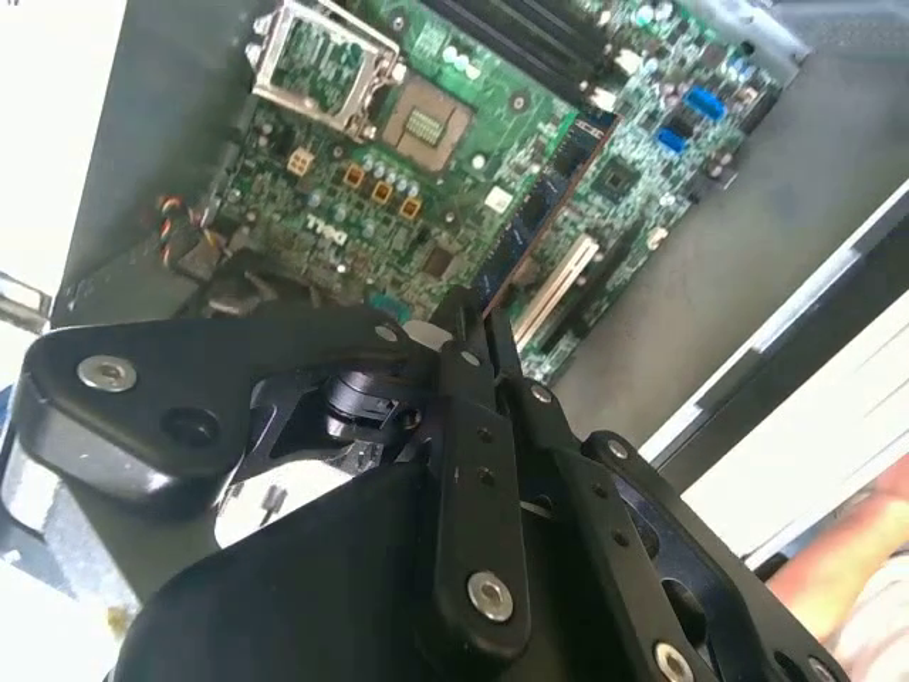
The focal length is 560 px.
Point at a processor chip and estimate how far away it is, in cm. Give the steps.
Position in the image: (428, 124)
Edge pixels: (406, 156), (443, 92)
Size in pixels = sqrt((443 - 406)^2 + (156 - 92)^2) = 74 px
Physical size: about 4.0 cm
Distance from the camera = focal length * physical size / size in pixels = 560 * 4.0 / 74 = 30.3 cm
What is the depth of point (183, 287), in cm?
29.0
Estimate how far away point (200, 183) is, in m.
0.32
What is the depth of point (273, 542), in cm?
6.4
